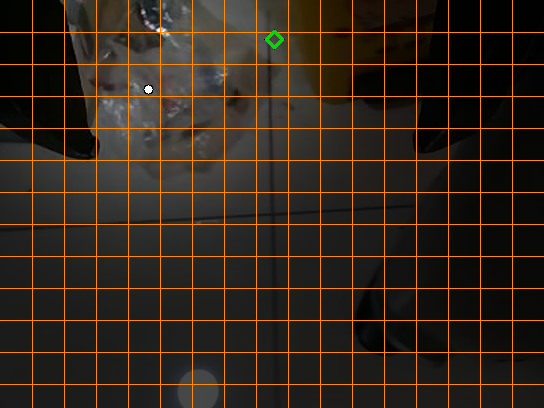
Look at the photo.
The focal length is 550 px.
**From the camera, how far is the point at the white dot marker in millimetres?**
The depth is 633 mm.

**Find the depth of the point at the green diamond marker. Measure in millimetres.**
681 mm, roughly.

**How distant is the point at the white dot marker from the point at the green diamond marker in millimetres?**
Approximately 166 mm.

